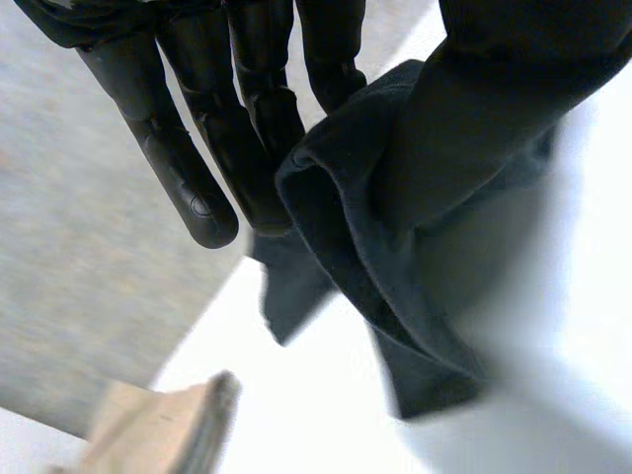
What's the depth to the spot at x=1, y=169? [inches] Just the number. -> 23.1
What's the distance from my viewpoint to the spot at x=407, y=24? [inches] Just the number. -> 33.8
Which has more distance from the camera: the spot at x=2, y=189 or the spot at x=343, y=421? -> spot at x=2, y=189
